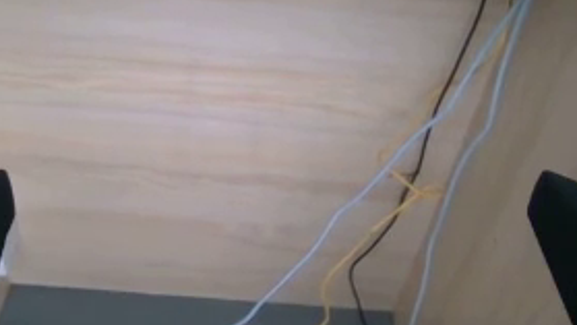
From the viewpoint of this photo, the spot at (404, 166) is 107.5 cm away.
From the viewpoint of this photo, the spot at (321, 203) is 113.4 cm away.
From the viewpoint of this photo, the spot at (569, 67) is 78.0 cm away.
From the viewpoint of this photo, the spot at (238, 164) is 107.8 cm away.
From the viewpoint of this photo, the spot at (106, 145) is 105.0 cm away.
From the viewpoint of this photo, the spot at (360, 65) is 96.6 cm away.
